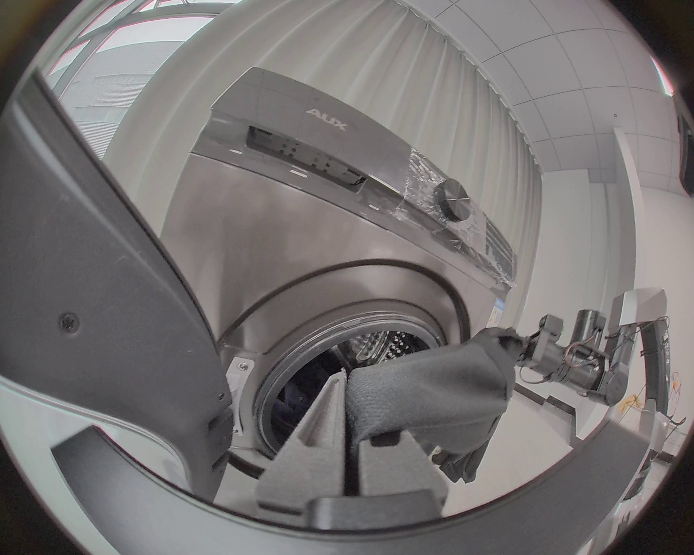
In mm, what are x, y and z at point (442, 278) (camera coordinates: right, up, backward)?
(135, -2, -246)

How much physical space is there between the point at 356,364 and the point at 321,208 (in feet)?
1.81

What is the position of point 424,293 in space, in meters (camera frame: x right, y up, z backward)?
(0.110, -0.023, -0.251)

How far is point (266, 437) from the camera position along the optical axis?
197 millimetres

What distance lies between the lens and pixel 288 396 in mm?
422

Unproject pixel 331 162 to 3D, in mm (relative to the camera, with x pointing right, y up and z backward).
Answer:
(-14, 108, -159)

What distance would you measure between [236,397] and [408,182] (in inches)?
12.59

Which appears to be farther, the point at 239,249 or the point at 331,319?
the point at 331,319

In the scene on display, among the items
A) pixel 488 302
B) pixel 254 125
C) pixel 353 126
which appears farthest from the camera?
pixel 488 302

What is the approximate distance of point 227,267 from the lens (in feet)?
0.50

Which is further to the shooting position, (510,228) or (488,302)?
(510,228)

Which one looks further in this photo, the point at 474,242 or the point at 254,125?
the point at 474,242

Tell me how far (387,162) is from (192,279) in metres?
0.23

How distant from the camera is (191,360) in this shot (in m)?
0.08

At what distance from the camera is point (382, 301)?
0.23 m

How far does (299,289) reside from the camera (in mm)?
185

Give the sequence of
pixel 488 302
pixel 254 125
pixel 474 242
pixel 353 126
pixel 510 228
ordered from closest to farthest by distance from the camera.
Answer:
pixel 254 125 < pixel 353 126 < pixel 474 242 < pixel 488 302 < pixel 510 228

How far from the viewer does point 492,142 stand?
3.405 feet

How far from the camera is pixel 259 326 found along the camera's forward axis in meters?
0.18

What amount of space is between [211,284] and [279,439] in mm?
258

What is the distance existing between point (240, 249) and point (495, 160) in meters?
1.79

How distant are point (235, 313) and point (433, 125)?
1253mm

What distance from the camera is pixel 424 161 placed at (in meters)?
0.21
